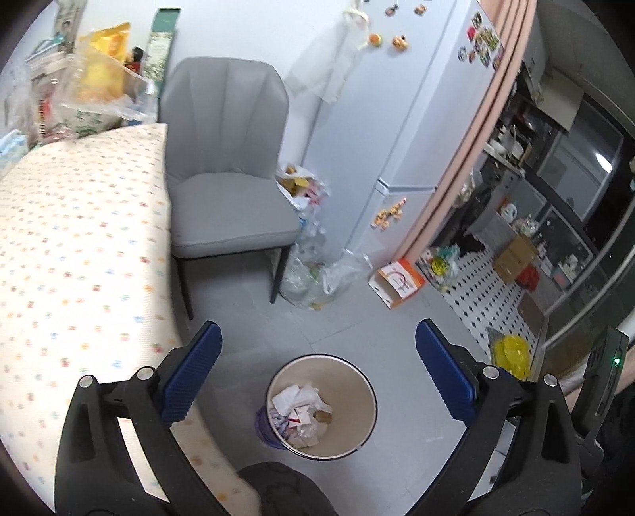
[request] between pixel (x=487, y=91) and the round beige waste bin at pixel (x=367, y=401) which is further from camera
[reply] Between pixel (x=487, y=91) and the round beige waste bin at pixel (x=367, y=401), the one lying at greater depth is pixel (x=487, y=91).
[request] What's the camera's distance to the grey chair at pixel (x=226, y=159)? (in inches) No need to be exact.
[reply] Along the camera's viewing axis, the grey chair at pixel (x=226, y=159) is 34 inches out.
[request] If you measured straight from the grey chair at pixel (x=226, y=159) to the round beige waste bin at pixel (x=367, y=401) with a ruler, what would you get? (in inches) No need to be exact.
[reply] The distance of the grey chair at pixel (x=226, y=159) from the round beige waste bin at pixel (x=367, y=401) is about 37 inches.
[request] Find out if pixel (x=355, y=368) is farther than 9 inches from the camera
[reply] Yes
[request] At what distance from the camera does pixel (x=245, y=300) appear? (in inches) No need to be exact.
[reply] As far as I can tell, pixel (x=245, y=300) is 40 inches from the camera.
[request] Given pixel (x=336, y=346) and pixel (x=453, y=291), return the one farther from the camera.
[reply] Comparing pixel (x=453, y=291) and pixel (x=336, y=346), the more distant object is pixel (x=453, y=291).
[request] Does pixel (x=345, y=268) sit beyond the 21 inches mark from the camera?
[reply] Yes
